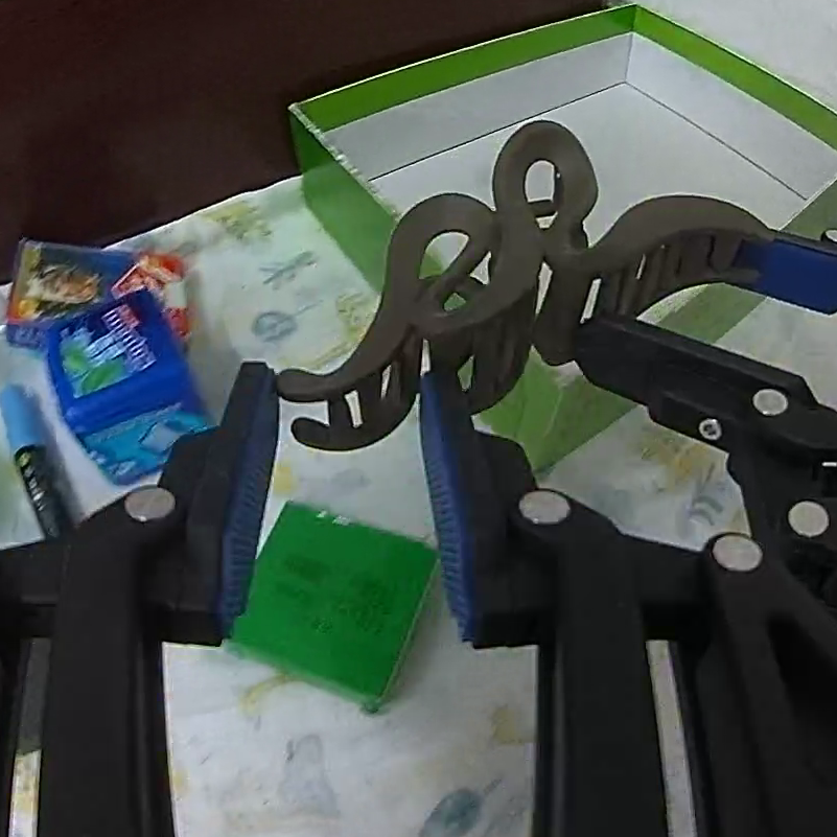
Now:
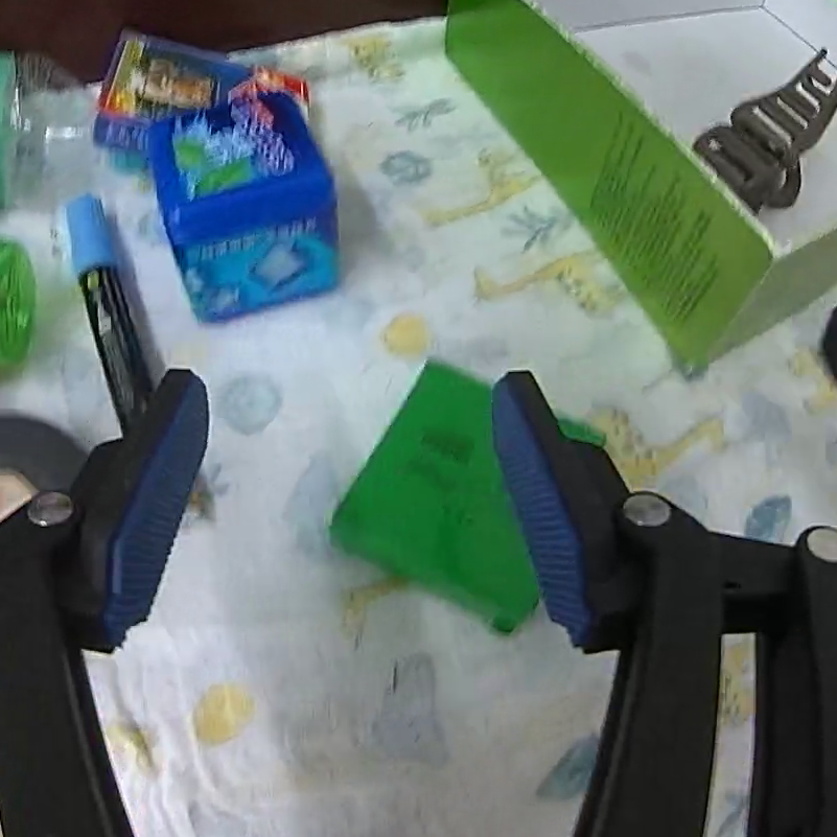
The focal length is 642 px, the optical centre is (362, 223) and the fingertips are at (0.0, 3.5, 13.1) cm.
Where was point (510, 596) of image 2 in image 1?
[371, 685]
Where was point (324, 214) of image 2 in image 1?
[189, 395]
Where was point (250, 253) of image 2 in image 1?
[134, 433]
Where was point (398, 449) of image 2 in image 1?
[267, 574]
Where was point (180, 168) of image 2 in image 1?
[68, 373]
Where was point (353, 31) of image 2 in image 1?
[218, 205]
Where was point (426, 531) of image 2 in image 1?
[297, 637]
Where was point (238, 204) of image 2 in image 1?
[117, 397]
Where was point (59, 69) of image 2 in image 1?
out of view
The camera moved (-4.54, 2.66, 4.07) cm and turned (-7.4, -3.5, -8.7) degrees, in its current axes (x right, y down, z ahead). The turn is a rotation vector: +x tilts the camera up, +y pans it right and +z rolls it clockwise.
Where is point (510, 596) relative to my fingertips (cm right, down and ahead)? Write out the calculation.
Match in image 1: (371, 685)
Lens distortion: too large to triangulate
Depth ≈ 13.5 cm
Right of the camera ≈ 3.6 cm
Down from the camera ≈ 9.1 cm
From the fingertips = (right, down, depth) - fingertips = (3.6, 9.1, 13.5) - (0.0, 3.5, 13.1) = (3.6, 5.6, 0.4) cm
Between the fingers? no
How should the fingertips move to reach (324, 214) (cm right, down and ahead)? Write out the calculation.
Match in image 1: (189, 395)
Lens distortion: too large to triangulate
Depth ≈ 19.1 cm
Right of the camera = (x - centre x) · depth / focal length = (324 - 362) · 19.1 / 642 = -1.1 cm
Down from the camera = (y - centre y) · depth / focal length = (214 - 223) · 19.1 / 642 = -0.3 cm
From the fingertips = (right, down, depth) - fingertips = (-1.1, -0.3, 19.1) - (0.0, 3.5, 13.1) = (-1.1, -3.8, 6.0) cm
Between the fingers? no
